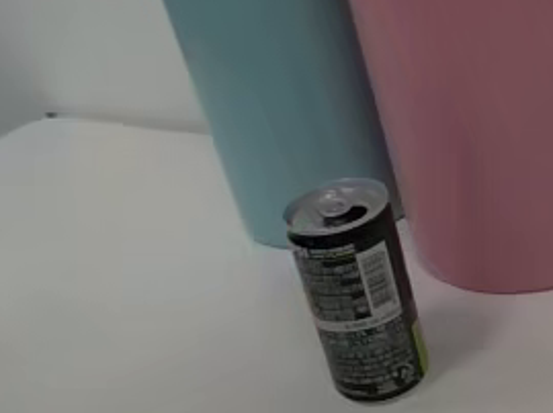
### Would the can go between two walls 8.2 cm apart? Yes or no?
Yes.

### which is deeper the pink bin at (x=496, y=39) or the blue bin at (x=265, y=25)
The blue bin.

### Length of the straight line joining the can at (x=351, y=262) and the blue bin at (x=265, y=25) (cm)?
18.9 cm.

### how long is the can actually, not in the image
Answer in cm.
11.2 cm.

